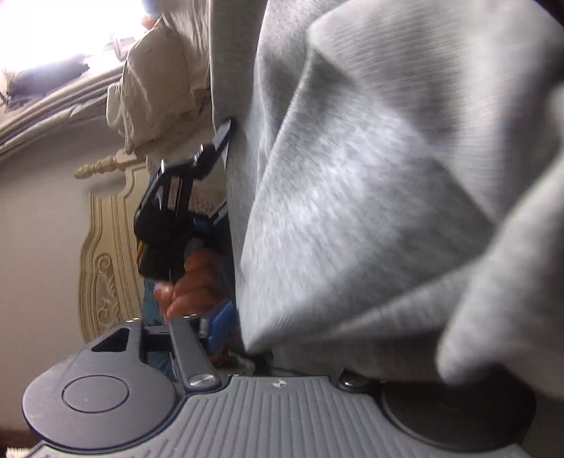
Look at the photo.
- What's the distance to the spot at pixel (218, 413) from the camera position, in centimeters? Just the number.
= 4.7
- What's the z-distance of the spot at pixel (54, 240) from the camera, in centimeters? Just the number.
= 103.3
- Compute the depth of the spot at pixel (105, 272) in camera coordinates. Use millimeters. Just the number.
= 905
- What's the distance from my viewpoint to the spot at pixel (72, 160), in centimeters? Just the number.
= 128.0
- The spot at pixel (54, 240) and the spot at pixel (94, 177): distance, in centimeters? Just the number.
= 47.1
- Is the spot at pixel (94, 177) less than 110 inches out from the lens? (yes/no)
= Yes
